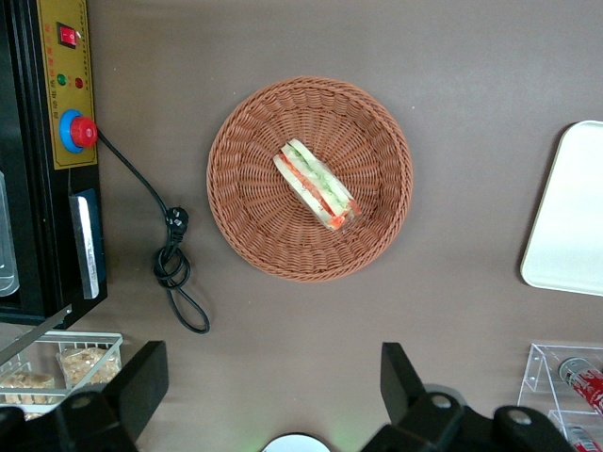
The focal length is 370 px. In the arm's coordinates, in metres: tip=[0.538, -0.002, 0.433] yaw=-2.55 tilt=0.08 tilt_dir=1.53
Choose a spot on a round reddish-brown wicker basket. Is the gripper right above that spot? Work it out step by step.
Round reddish-brown wicker basket: at (254, 217)
Spot straight below the gripper: (308, 201)
Offset right in the image ≈ -0.084 m
Offset up in the image ≈ -0.022 m
Image right, in the arm's axes = (cos(yaw), sin(yaw)) = (cos(-2.55), sin(-2.55)) = (-0.830, -0.558)
Image up, in the arm's axes = (-sin(yaw), cos(yaw)) = (0.558, -0.830)
Move = offset right · image right + offset up · image up = -0.084 · (-0.830, -0.558) + (-0.022) · (0.558, -0.830) = (0.057, 0.065) m
Target = tip + move = (0.538, -0.002) + (0.057, 0.065) = (0.595, 0.063) m
Distance to move = √(0.057² + 0.065²) = 0.086 m
Lined up (within 0.02 m)? 0.086 ≥ 0.02, so no
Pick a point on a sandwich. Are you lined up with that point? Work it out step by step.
Sandwich: at (317, 185)
Spot straight below the gripper: (308, 201)
Offset right in the image ≈ 0.015 m
Offset up in the image ≈ 0.035 m
Image right, in the arm's axes = (cos(yaw), sin(yaw)) = (cos(-2.55), sin(-2.55)) = (-0.830, -0.558)
Image up, in the arm's axes = (-sin(yaw), cos(yaw)) = (0.558, -0.830)
Move = offset right · image right + offset up · image up = 0.015 · (-0.830, -0.558) + 0.035 · (0.558, -0.830) = (0.007, -0.037) m
Target = tip + move = (0.538, -0.002) + (0.007, -0.037) = (0.545, -0.039) m
Distance to move = √(0.007² + (-0.037)²) = 0.038 m
Lined up (within 0.02 m)? 0.038 ≥ 0.02, so no
